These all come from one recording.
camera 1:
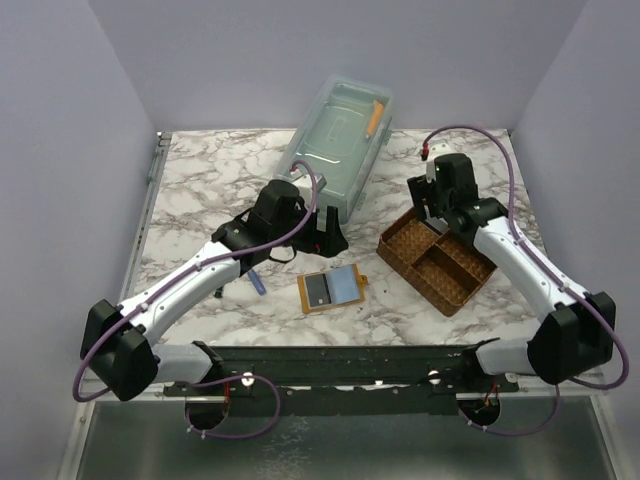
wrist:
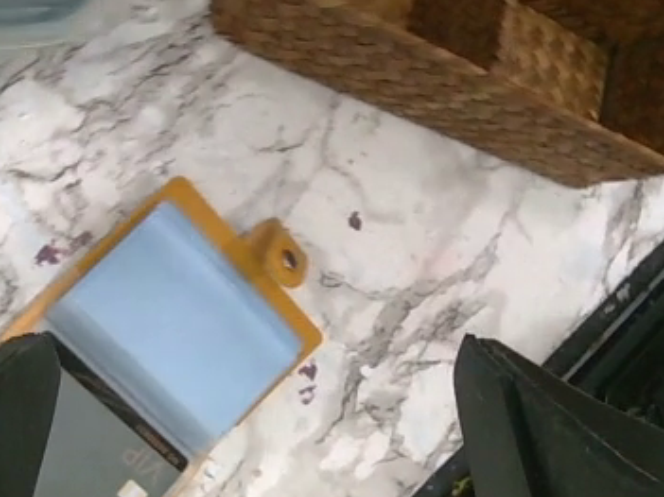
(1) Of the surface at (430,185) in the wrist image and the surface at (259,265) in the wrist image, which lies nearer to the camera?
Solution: the surface at (259,265) in the wrist image
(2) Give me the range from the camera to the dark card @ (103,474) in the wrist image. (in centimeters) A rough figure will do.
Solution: 30 cm
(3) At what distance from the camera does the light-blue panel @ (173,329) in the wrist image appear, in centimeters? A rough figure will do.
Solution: 31 cm
